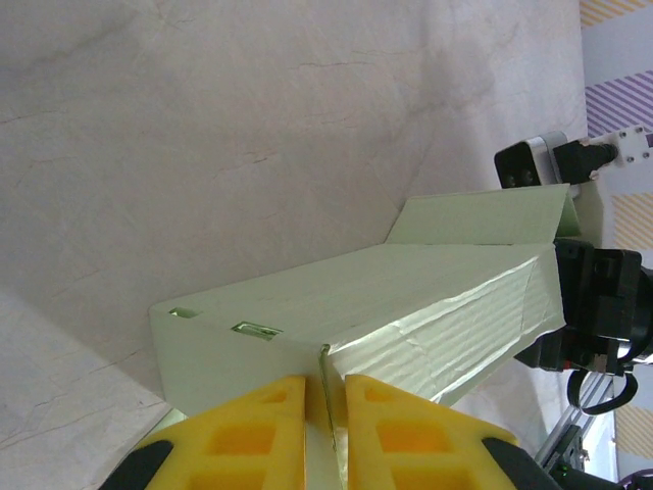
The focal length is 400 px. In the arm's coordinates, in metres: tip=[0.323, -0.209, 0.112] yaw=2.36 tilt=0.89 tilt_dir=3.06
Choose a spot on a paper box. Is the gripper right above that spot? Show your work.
Paper box: at (420, 311)
Going straight down, the gripper lands at: (234, 370)
Offset right in the image ≈ 0.030 m
Offset up in the image ≈ 0.018 m
Image right, in the arm's axes = (cos(yaw), sin(yaw)) = (cos(2.36), sin(2.36)) = (-0.710, 0.704)
Image up, in the arm's axes = (-sin(yaw), cos(yaw)) = (-0.704, -0.710)
Move = offset right × image right + offset up × image up = 0.030 × (-0.710, 0.704) + 0.018 × (-0.704, -0.710) = (-0.034, 0.008) m
Goal = tip + move = (0.323, -0.209) + (-0.034, 0.008) = (0.289, -0.201) m
Length of the move = √((-0.034)² + 0.008²) = 0.035 m
Lined up (within 0.02 m)? 0.035 ≥ 0.02, so no
